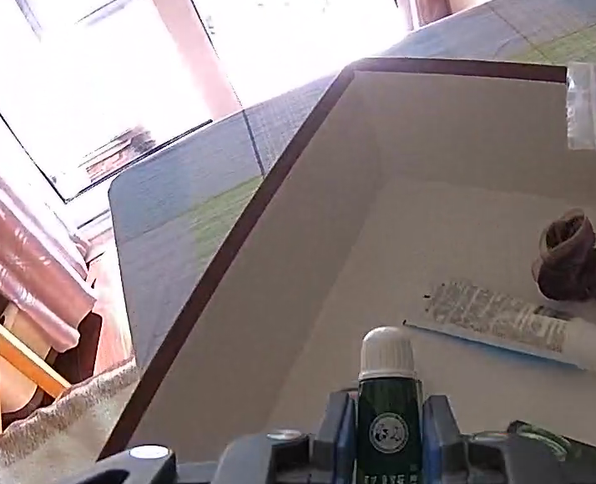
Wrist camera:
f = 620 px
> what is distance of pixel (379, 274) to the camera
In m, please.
Maybe 0.439 metres.
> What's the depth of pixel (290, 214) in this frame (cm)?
About 38.8 centimetres from the camera.
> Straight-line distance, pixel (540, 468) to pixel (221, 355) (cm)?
roughly 27.0 centimetres
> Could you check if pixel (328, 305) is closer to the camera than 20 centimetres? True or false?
False.
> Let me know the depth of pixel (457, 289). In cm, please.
About 40.0 centimetres from the camera.
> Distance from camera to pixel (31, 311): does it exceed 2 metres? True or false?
False.
